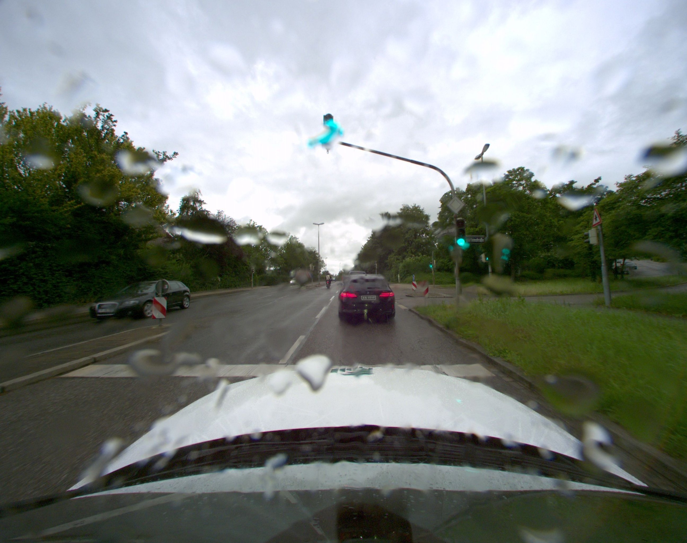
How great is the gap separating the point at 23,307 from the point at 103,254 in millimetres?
4576

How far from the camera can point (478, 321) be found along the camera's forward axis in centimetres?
576

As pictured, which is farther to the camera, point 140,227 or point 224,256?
point 224,256

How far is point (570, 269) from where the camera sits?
41.4 meters

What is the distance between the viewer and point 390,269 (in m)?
52.1

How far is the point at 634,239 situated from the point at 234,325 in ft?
46.3

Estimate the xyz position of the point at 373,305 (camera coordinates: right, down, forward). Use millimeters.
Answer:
(761, 1024, 7638)

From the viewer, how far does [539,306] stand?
21.8 ft

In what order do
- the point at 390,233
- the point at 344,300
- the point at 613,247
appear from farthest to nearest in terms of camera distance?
the point at 390,233 > the point at 613,247 > the point at 344,300

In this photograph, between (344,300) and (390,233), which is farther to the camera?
(390,233)

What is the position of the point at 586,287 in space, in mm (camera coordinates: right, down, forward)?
(15687, 1120, 16947)

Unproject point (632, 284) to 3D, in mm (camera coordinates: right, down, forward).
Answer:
(19576, 1008, 17715)

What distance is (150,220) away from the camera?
56.0ft

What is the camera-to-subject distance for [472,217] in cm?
3350

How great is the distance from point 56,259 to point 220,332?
12.0 metres

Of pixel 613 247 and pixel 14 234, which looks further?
pixel 613 247

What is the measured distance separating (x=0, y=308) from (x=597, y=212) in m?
24.2

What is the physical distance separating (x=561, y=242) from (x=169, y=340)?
174ft

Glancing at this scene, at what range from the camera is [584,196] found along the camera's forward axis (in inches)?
1403

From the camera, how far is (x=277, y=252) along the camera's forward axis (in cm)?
5996

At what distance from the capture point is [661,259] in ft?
27.6

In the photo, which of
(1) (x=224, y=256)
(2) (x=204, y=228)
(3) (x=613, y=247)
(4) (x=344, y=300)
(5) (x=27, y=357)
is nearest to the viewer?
(5) (x=27, y=357)

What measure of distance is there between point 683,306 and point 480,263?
32614 mm
